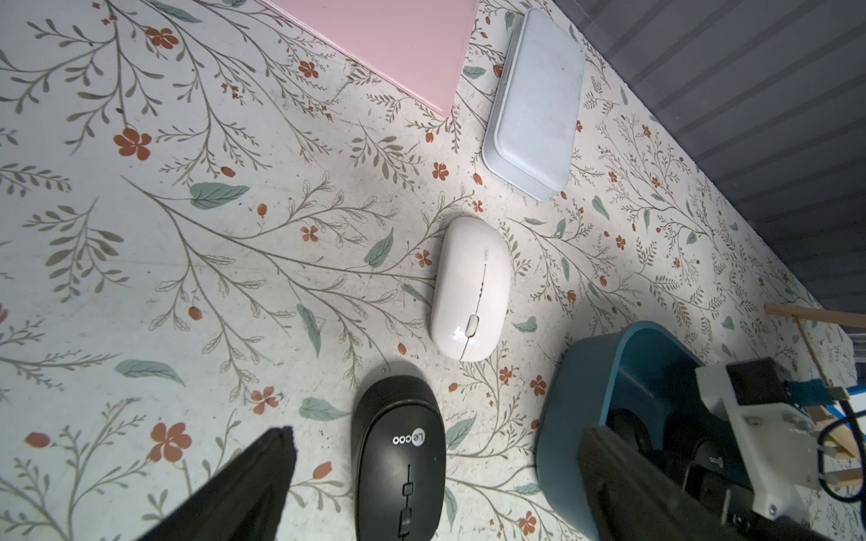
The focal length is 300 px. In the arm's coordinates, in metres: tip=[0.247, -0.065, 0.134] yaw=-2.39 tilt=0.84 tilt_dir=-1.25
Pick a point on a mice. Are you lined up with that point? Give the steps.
Mice: pixel (473, 275)
Spot straight below the gripper: (359, 402)
Offset right in the picture ≈ 0.076 m
Offset up in the picture ≈ 0.081 m
Picture right, in the arm's axes = (cos(yaw), sin(yaw)) = (cos(-2.39), sin(-2.39)) = (-0.731, -0.683)
Picture up, in the arm's axes = (-sin(yaw), cos(yaw)) = (0.683, -0.731)
Move = offset right · picture right + offset up · picture up = 0.076 · (-0.731, -0.683) + 0.081 · (0.683, -0.731) = (0.000, -0.111) m
Target = tip + move = (0.247, -0.065) + (0.000, -0.111) = (0.247, -0.176) m
Distance to move = √(0.000² + (-0.111)²) = 0.111 m
Lined up (within 0.02 m)? 0.111 ≥ 0.02, so no
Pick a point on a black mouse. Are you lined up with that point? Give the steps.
Black mouse: pixel (398, 429)
Spot straight below the gripper: (359, 402)
Offset right in the picture ≈ 0.020 m
Offset up in the picture ≈ -0.013 m
Picture right, in the arm's axes = (cos(yaw), sin(yaw)) = (cos(-2.39), sin(-2.39)) = (-0.731, -0.683)
Picture up, in the arm's axes = (-sin(yaw), cos(yaw)) = (0.683, -0.731)
Move = offset right · picture right + offset up · picture up = 0.020 · (-0.731, -0.683) + (-0.013) · (0.683, -0.731) = (-0.023, -0.004) m
Target = tip + move = (0.247, -0.065) + (-0.023, -0.004) = (0.224, -0.069) m
Distance to move = √((-0.023)² + (-0.004)²) = 0.023 m
Lined up (within 0.02 m)? 0.023 ≥ 0.02, so no
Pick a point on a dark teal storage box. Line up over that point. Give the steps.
Dark teal storage box: pixel (629, 369)
Spot straight below the gripper: (359, 402)
Offset right in the picture ≈ 0.268 m
Offset up in the picture ≈ 0.015 m
Picture right, in the arm's axes = (cos(yaw), sin(yaw)) = (cos(-2.39), sin(-2.39)) = (-0.731, -0.683)
Picture up, in the arm's axes = (-sin(yaw), cos(yaw)) = (0.683, -0.731)
Move = offset right · picture right + offset up · picture up = 0.268 · (-0.731, -0.683) + 0.015 · (0.683, -0.731) = (-0.186, -0.194) m
Target = tip + move = (0.247, -0.065) + (-0.186, -0.194) = (0.061, -0.259) m
Distance to move = √((-0.186)² + (-0.194)²) = 0.269 m
Lined up to begin with (within 0.02 m)? 0.269 ≥ 0.02, so no
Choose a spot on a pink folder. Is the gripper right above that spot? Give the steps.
Pink folder: pixel (407, 38)
Spot straight below the gripper: (359, 402)
Offset right in the picture ≈ 0.027 m
Offset up in the picture ≈ 0.294 m
Picture right, in the arm's axes = (cos(yaw), sin(yaw)) = (cos(-2.39), sin(-2.39)) = (-0.731, -0.683)
Picture up, in the arm's axes = (-sin(yaw), cos(yaw)) = (0.683, -0.731)
Move = offset right · picture right + offset up · picture up = 0.027 · (-0.731, -0.683) + 0.294 · (0.683, -0.731) = (0.181, -0.233) m
Target = tip + move = (0.247, -0.065) + (0.181, -0.233) = (0.428, -0.298) m
Distance to move = √(0.181² + (-0.233)²) = 0.295 m
Lined up (within 0.02 m)? 0.295 ≥ 0.02, so no
